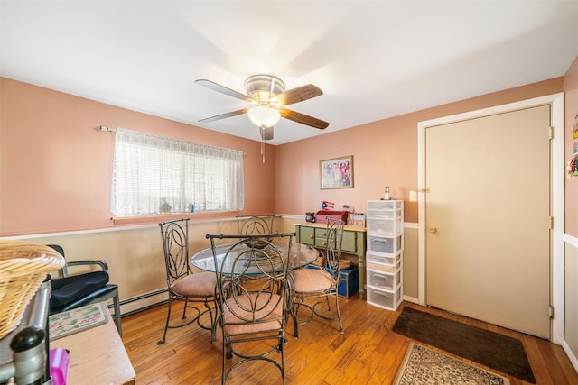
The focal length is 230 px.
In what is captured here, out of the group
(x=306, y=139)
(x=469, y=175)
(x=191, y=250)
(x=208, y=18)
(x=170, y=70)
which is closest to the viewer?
(x=208, y=18)

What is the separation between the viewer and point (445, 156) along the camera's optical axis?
2.55 metres

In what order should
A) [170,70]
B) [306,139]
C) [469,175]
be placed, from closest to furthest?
[170,70], [469,175], [306,139]

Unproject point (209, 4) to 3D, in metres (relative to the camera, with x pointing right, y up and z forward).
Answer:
(-0.44, 1.05, 1.26)

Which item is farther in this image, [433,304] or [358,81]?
[433,304]

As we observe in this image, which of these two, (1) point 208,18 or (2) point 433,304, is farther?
(2) point 433,304

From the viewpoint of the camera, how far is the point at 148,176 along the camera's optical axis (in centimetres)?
278

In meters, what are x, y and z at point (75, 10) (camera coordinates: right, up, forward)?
(-1.22, 1.04, 1.30)

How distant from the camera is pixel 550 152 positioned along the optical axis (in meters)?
2.02

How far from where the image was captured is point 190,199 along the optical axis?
3.16 meters

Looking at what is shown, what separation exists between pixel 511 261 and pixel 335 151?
2376 millimetres

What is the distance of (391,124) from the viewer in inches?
117

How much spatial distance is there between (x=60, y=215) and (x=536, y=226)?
4501 mm

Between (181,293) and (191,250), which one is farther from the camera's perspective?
(191,250)

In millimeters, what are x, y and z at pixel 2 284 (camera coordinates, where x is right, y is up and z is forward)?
(-569, -183, 452)

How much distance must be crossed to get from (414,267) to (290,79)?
253 cm

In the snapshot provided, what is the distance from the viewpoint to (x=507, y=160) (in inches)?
87.4

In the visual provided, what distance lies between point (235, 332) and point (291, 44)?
198cm

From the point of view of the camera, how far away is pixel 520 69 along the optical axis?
1896 millimetres

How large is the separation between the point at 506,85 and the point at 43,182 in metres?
4.43

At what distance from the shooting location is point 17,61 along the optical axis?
1766 mm

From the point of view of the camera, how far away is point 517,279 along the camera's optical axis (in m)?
2.18

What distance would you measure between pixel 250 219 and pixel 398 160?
91.7 inches
